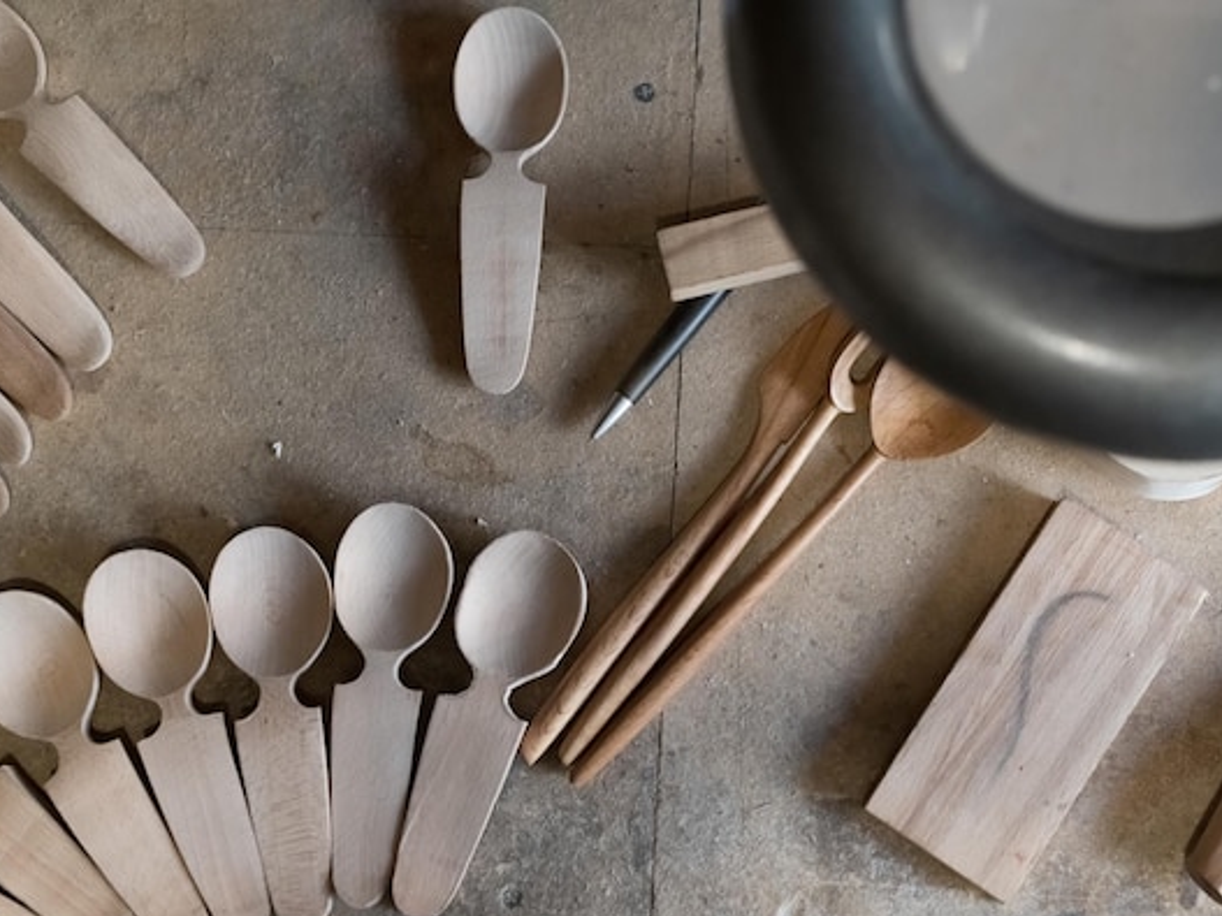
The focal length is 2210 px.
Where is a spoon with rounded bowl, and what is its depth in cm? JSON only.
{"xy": [891, 439], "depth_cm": 92.2}
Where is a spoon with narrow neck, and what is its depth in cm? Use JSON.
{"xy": [379, 699], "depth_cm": 93.7}
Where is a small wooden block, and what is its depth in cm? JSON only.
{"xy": [1035, 699], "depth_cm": 93.5}
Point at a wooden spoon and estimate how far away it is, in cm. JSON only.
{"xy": [657, 583], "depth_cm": 93.0}
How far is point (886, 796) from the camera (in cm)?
94.0
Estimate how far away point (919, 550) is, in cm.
95.5
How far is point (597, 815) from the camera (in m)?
0.959
